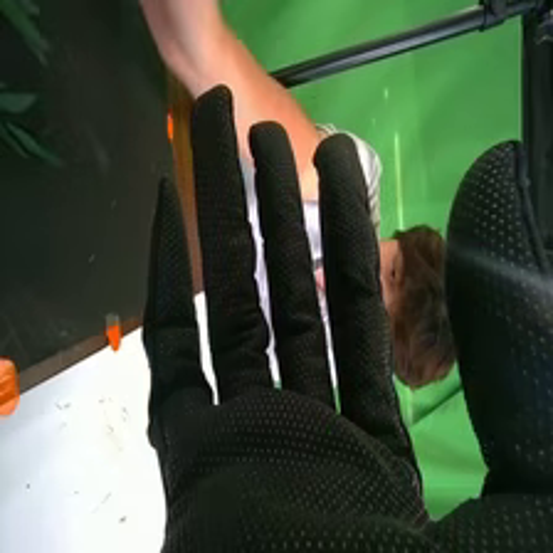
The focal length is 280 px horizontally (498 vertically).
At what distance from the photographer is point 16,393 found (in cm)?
15.4

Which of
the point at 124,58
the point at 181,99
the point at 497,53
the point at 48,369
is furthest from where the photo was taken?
the point at 497,53

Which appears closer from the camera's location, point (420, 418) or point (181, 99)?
point (181, 99)

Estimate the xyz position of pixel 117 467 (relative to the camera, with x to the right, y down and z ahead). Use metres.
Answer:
(-0.128, 0.086, 0.218)

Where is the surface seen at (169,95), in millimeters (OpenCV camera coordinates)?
(-135, -124, 340)

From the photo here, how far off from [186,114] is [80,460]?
0.899 feet

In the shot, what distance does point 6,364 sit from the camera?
5.93 inches

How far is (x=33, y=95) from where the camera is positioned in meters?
0.176

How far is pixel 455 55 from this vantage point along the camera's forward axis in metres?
1.113

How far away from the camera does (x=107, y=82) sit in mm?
238

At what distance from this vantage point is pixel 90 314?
0.674 feet

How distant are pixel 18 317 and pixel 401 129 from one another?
4.136 feet

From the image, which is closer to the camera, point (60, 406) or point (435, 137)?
point (60, 406)

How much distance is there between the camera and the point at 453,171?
1172 millimetres

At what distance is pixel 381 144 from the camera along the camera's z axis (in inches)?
46.63

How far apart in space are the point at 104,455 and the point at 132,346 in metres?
0.055

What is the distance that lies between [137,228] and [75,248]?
0.071m

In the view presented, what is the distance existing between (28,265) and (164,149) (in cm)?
17.5

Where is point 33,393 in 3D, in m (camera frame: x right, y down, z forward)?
(-0.145, 0.039, 0.163)

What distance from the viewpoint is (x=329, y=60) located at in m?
0.447

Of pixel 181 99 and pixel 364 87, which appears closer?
pixel 181 99

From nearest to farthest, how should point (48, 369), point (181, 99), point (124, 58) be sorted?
point (48, 369) < point (124, 58) < point (181, 99)

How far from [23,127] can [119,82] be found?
0.099 meters
